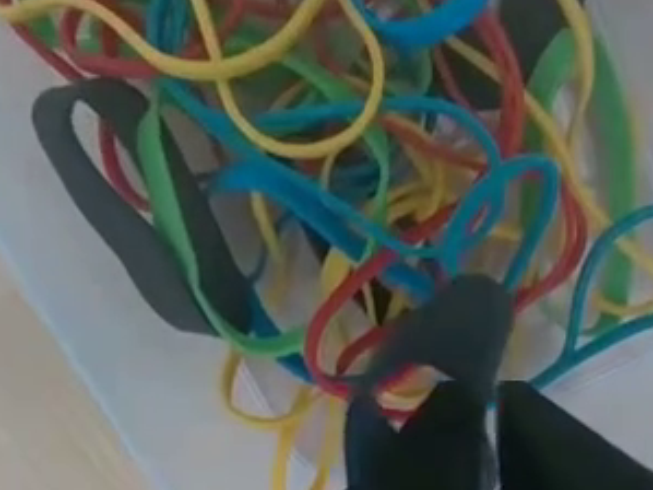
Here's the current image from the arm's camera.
Depth comparison of the surface at 167,243 and the surface at 529,316: the farther is the surface at 529,316.
Depth comparison of the surface at 18,480 and the surface at 426,184: the farther is the surface at 18,480.
Depth comparison of the surface at 289,252 and the surface at 263,138: the farther is the surface at 289,252.
Looking through the camera, the surface at 429,138 is about one hundred thirty-nine millimetres away.
